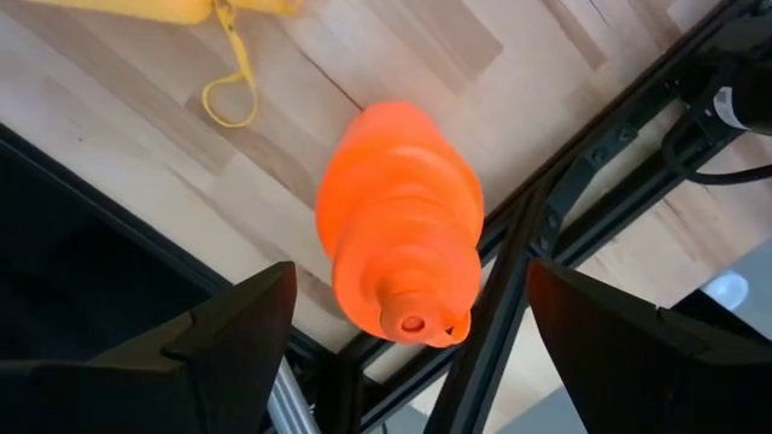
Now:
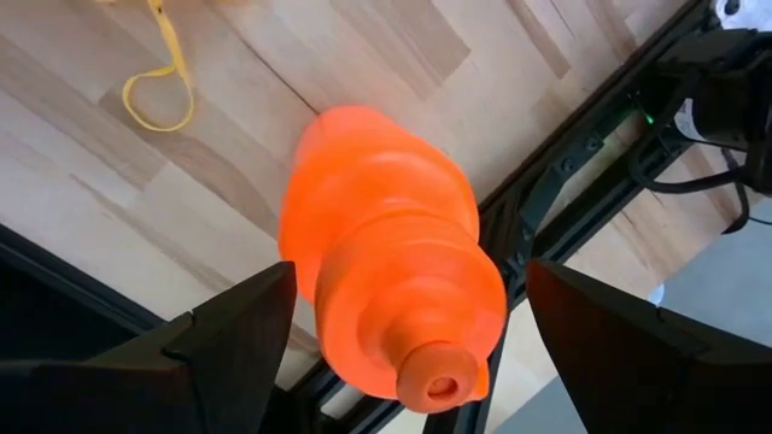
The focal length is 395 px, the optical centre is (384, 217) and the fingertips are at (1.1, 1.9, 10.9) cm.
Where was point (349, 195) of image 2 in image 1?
[368, 182]
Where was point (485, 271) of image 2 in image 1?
[461, 242]
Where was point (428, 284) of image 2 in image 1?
[412, 250]
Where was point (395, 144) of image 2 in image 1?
[412, 139]
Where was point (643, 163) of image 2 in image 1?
[683, 153]
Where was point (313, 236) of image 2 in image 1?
[338, 214]
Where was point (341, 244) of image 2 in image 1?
[354, 219]
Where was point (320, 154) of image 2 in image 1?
[350, 147]
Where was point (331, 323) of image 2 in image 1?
[340, 276]
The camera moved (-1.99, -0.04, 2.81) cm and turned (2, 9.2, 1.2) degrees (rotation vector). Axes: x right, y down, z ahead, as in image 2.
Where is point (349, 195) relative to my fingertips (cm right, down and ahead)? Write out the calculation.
Same point in image 1: (368, 182)
Lens distortion: small
With the camera's turn undone = (368, 182) rotated by (-2, -9.2, -1.2) degrees = (303, 196)
Parallax in x = 303 − 349 = -46 px
Pixels from centre = 303 − 384 = -81 px
Depth = (focal length × move right − pixels from centre × move ahead) ÷ parallax = (395 × (-1.99) − (-81) × 2.81) ÷ (-46) = (-786.05 − (-227.61)) ÷ (-46) = -558.44 ÷ (-46) = 12.1 cm
Right of the camera = (x − centre x) × depth ÷ focal length = (349 − 384) × 12.1 ÷ 395 = -1.1 cm
Down from the camera = (y − centre y) × depth ÷ focal length = (195 − 217) × 12.1 ÷ 395 = -0.7 cm
Offset = (right, down, depth) − fingertips = (-1.1, -0.7, 12.1) − (1.1, 1.9, 10.9) = (-2.2, -2.6, 1.2) cm
Between the fingers? no
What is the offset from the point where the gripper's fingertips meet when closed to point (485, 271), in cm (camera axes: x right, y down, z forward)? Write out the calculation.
Same point in image 1: (461, 242)
Lens distortion: small
With the camera's turn undone = (461, 242) rotated by (-2, -9.2, -1.2) degrees = (397, 254)
Parallax in x = 397 − 485 = -88 px
Pixels from centre = 397 − 384 = 13 px
Depth = (focal length × move right − pixels from centre × move ahead) ÷ parallax = (395 × (-1.99) − 13 × 2.81) ÷ (-88) = (-786.05 − 36.53) ÷ (-88) = -822.58 ÷ (-88) = 9.3 cm
Right of the camera = (x − centre x) × depth ÷ focal length = (485 − 384) × 9.3 ÷ 395 = 2.4 cm
Down from the camera = (y − centre y) × depth ÷ focal length = (271 − 217) × 9.3 ÷ 395 = 1.3 cm
Offset = (right, down, depth) − fingertips = (2.4, 1.3, 9.3) − (1.1, 1.9, 10.9) = (1.3, -0.6, -1.6) cm
Between the fingers? maybe
